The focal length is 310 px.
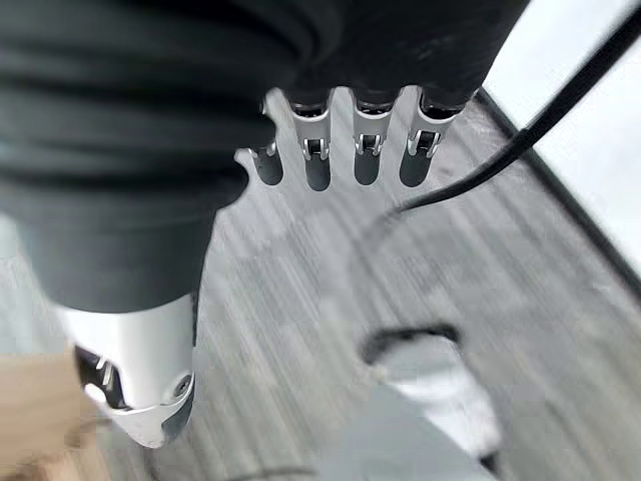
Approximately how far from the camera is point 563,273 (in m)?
0.522

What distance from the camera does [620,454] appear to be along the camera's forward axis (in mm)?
469

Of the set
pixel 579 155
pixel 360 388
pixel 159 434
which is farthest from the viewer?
pixel 360 388

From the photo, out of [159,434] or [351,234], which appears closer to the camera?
[159,434]

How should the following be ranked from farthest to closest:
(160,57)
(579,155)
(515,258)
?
(515,258), (579,155), (160,57)

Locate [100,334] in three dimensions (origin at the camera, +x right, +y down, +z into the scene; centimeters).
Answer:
(-4.2, 1.6, 6.6)

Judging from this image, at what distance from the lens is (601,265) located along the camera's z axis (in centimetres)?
50.5

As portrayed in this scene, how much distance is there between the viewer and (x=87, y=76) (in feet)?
0.136

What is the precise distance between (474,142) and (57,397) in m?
0.873

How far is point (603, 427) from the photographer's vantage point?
1.581 feet

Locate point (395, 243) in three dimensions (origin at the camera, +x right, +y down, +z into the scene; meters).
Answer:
(0.181, -0.024, 0.623)

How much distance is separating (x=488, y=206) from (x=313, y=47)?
608 millimetres

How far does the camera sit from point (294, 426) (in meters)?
0.659

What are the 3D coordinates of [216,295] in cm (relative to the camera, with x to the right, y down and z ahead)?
(-20.8, 9.7, 76.6)

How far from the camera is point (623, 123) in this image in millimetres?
384

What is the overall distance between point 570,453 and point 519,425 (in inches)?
3.11

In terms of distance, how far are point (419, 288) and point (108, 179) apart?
1.991ft

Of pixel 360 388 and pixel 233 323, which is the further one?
pixel 233 323

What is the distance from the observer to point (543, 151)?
54.4 cm

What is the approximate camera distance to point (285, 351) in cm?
68.4

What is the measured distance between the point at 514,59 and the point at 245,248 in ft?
1.976

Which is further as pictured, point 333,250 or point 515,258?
point 333,250

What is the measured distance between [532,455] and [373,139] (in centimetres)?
61.7
